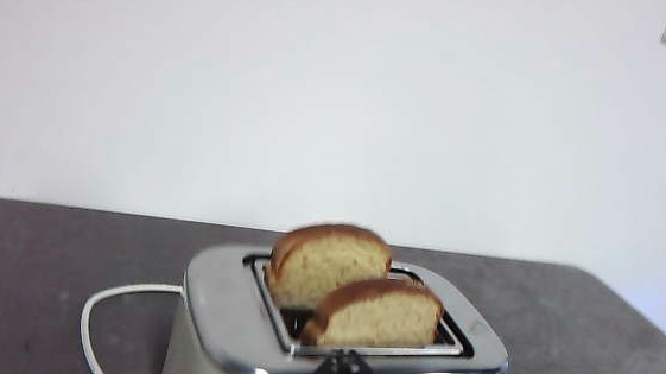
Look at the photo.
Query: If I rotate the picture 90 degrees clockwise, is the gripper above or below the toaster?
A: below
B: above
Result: A
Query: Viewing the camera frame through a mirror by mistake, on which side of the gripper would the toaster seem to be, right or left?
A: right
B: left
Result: A
